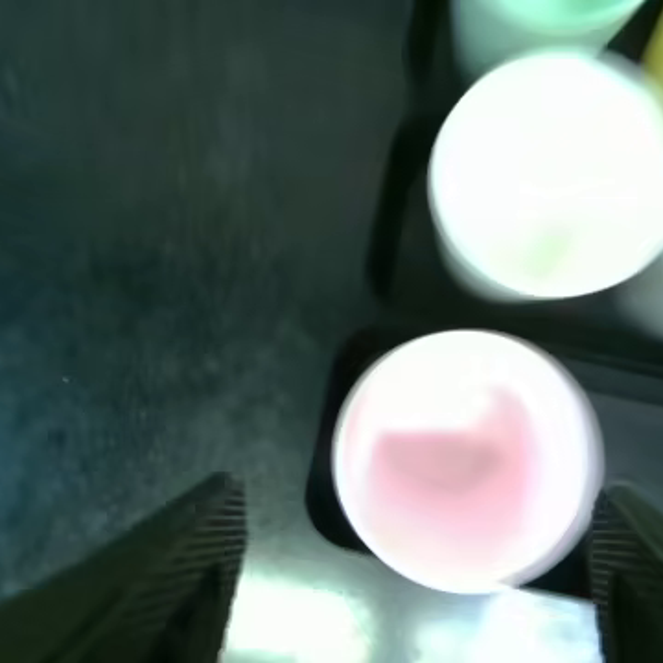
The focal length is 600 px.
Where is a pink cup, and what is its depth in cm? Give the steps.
Pixel: (477, 527)
Endpoints: (467, 332), (467, 592)
Apparent size = 592 - 332 = 260 px
Real size ≈ 7.8 cm
Depth = focal length * real size / apparent size = 600 * 7.8 / 260 = 18.0 cm
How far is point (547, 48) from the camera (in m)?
0.229
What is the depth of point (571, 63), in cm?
20.4
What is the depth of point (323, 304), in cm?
28.2
